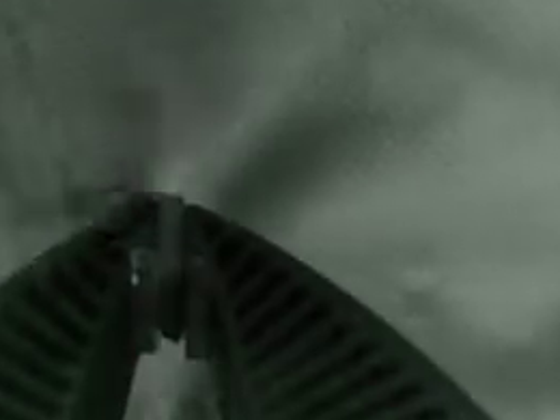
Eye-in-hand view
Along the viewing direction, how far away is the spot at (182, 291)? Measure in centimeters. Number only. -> 11.8
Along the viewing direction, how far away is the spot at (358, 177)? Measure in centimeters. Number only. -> 13.4
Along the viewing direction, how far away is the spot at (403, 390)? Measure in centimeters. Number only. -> 9.5
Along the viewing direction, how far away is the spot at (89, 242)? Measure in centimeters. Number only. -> 11.6
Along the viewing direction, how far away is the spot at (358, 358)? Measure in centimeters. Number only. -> 9.9
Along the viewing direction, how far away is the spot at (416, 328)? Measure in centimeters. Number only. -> 14.8
